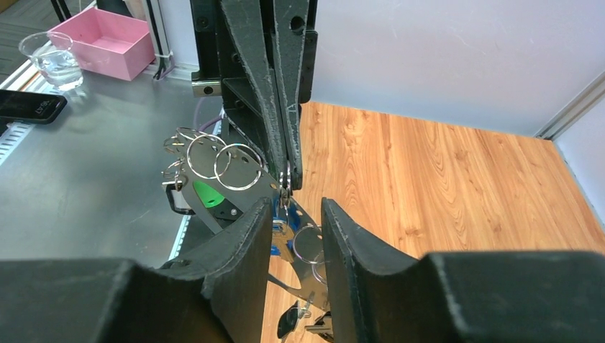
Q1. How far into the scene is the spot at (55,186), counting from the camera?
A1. Depth: 52.7 cm.

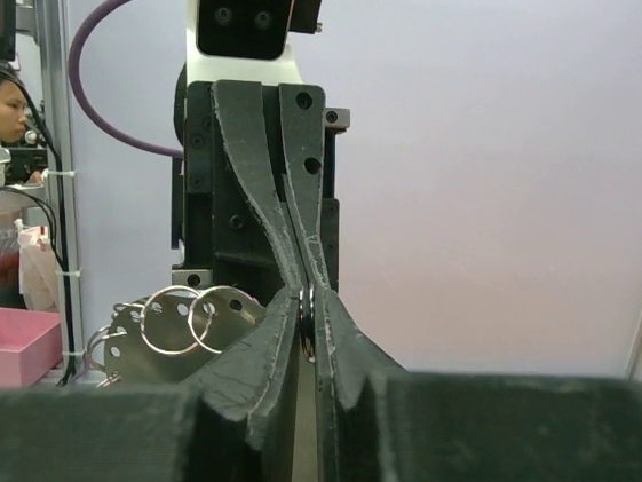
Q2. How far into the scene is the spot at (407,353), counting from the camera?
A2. Depth: 87.8 cm.

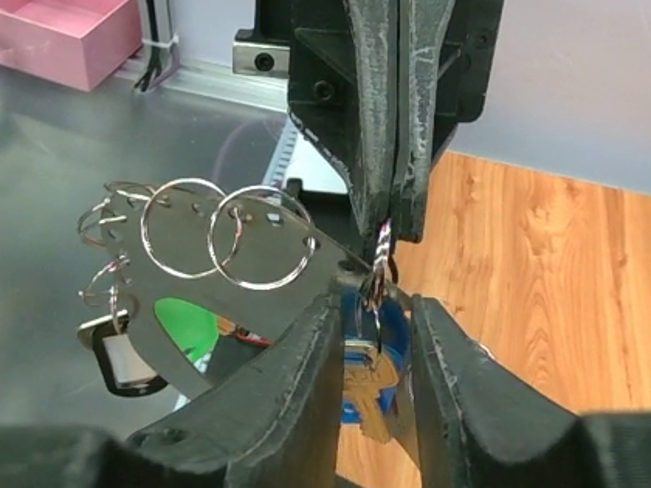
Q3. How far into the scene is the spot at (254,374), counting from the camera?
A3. Depth: 10.0 cm.

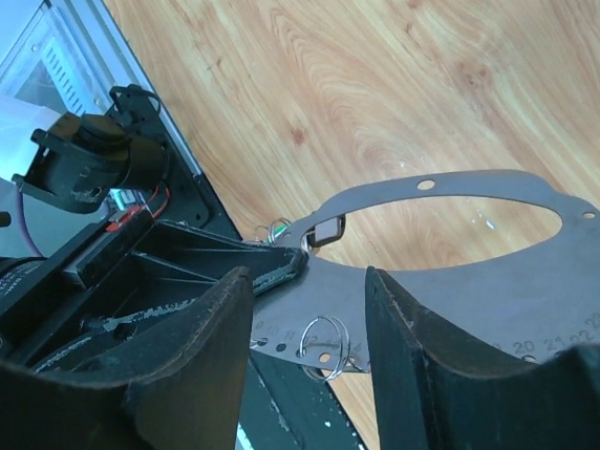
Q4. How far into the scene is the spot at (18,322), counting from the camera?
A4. Depth: 17.8 cm.

